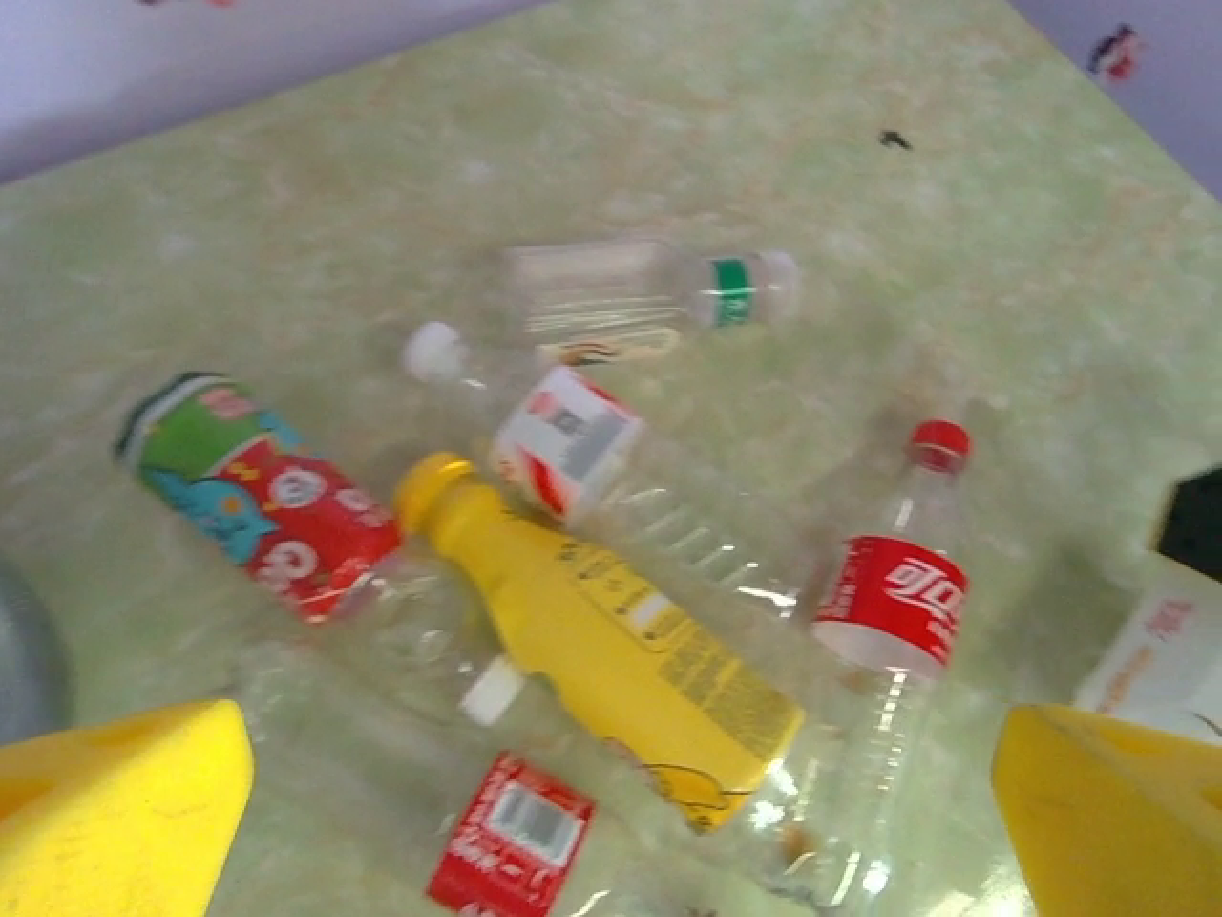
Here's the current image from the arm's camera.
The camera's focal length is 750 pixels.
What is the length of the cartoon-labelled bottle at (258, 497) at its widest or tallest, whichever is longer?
122 mm
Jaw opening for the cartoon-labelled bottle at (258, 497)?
54 mm
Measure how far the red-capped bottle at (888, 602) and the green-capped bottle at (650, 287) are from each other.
197 mm
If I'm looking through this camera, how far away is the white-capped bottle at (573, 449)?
348 mm
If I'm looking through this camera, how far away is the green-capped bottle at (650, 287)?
398 mm
